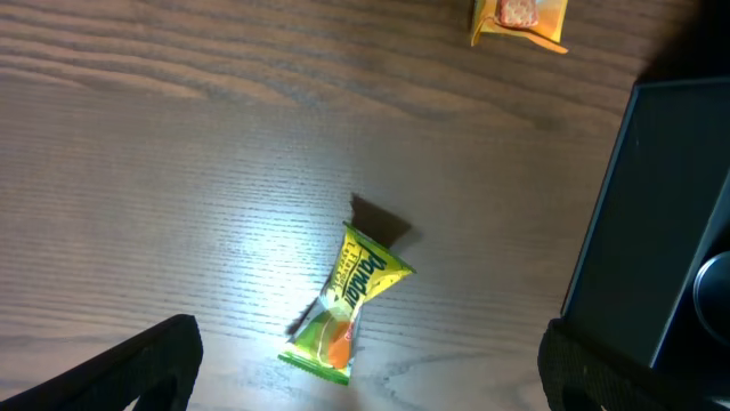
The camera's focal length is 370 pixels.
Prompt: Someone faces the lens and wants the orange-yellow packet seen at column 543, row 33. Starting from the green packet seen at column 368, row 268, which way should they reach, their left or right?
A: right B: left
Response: B

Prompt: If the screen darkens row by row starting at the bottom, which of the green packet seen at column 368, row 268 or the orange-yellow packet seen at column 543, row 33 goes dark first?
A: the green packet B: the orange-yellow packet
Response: A

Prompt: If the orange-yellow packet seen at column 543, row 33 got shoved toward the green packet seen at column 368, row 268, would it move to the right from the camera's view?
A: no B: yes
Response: A

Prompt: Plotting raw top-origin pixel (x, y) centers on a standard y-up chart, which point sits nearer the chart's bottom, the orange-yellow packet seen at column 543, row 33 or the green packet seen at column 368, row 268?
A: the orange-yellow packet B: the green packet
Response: A

